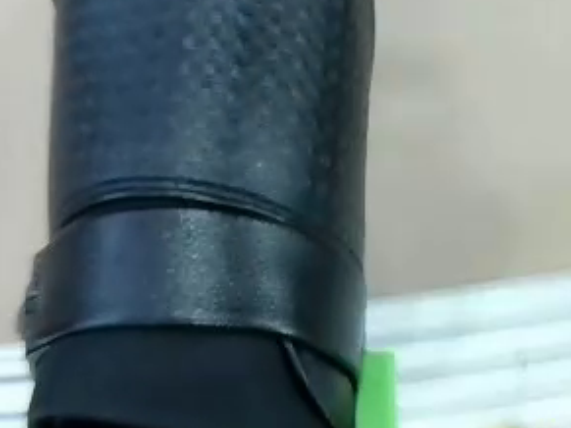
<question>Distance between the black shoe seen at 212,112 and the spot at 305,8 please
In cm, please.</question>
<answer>Straight-line distance, the black shoe seen at 212,112 to the spot at 305,8: 3 centimetres.</answer>
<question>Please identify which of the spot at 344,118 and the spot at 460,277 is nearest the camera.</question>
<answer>Measured from the camera, the closer of the spot at 344,118 and the spot at 460,277 is the spot at 344,118.</answer>
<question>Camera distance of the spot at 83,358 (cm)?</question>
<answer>The camera is separated from the spot at 83,358 by 12 centimetres.</answer>
